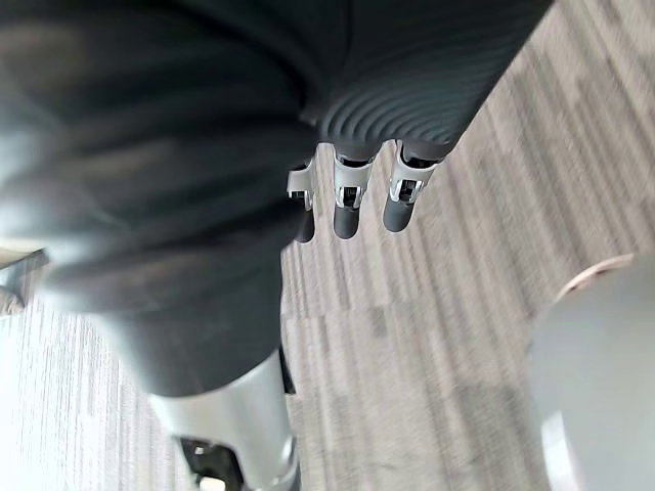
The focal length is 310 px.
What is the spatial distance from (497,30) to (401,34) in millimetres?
19

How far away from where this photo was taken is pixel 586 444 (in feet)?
0.35

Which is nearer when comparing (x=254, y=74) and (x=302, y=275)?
(x=254, y=74)

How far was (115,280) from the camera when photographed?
4.3cm

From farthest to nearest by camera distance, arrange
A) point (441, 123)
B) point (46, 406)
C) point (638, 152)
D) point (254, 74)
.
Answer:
point (46, 406) → point (638, 152) → point (441, 123) → point (254, 74)

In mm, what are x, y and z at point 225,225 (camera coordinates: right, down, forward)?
(-14, -5, 47)

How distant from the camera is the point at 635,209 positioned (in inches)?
18.07

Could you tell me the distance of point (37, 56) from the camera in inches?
1.28

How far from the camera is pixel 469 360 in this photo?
0.53 m

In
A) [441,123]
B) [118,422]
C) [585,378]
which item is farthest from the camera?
[118,422]

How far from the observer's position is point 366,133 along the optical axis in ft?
0.29

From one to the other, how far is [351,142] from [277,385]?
69 millimetres

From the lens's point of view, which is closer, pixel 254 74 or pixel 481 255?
pixel 254 74

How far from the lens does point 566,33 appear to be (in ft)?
1.77

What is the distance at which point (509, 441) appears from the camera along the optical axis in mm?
486

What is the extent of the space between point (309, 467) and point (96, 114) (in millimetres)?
754

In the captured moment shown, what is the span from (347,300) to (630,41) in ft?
2.17

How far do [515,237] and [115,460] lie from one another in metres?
1.23

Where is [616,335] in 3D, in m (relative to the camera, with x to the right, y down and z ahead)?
(0.161, 0.041, 0.166)

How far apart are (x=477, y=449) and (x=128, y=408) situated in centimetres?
95.8

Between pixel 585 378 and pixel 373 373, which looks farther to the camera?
pixel 373 373

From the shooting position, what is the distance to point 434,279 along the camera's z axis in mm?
577

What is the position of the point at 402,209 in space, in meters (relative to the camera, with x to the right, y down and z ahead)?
(0.049, -0.030, 0.184)
